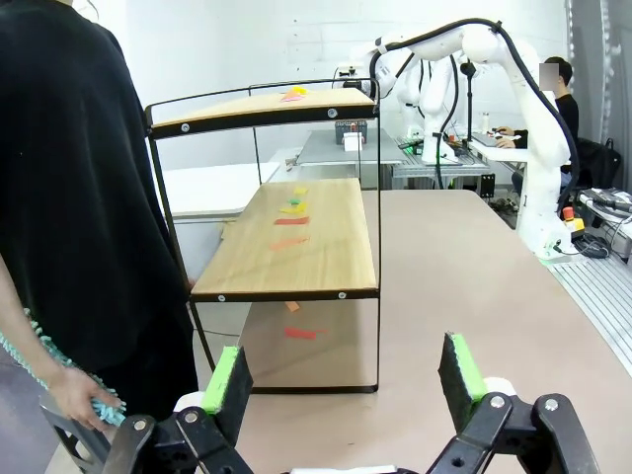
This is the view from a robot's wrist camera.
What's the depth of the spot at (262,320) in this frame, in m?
approx. 0.583 m
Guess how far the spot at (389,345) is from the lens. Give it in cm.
approx. 50.7 cm
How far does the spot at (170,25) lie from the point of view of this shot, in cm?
approx. 172.8 cm
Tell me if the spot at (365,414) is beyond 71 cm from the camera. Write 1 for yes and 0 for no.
0
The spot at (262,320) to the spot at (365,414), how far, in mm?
approx. 252 mm
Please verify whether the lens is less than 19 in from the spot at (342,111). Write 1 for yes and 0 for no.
1
